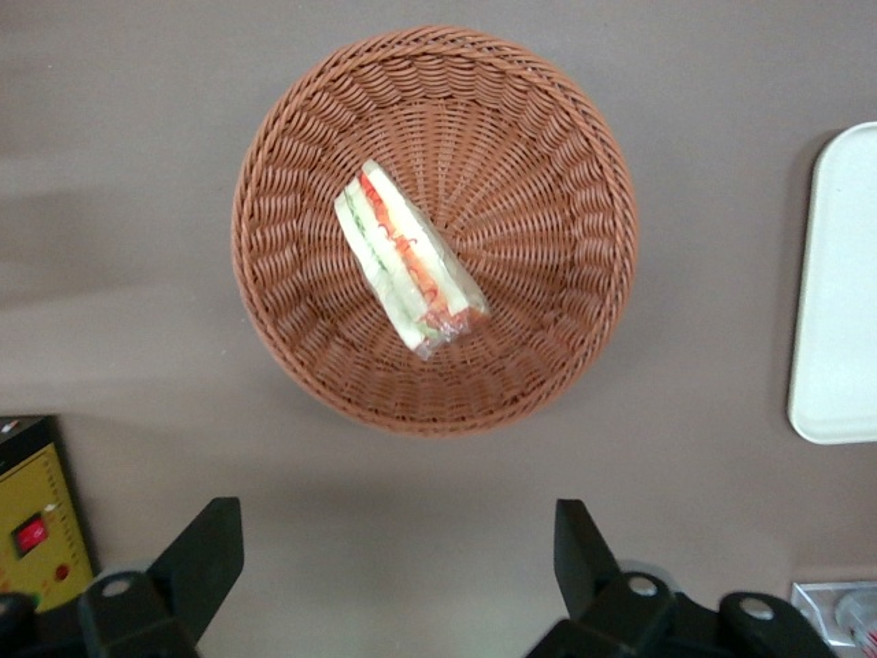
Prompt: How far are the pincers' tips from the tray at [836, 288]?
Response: I'd put it at 17.5 inches.

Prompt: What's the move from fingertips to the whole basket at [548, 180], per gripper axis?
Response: I'd say 3.7 inches right, 5.1 inches up and 10.5 inches forward.

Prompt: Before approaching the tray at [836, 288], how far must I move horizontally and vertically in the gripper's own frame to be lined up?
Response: The in-plane displacement from the gripper axis to the tray at [836, 288] amounts to 13.4 inches right and 1.8 inches up.

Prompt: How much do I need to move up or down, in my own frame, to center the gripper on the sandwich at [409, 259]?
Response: Move 2.8 inches up.

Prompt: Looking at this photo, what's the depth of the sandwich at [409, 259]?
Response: Depth: 13.4 inches.

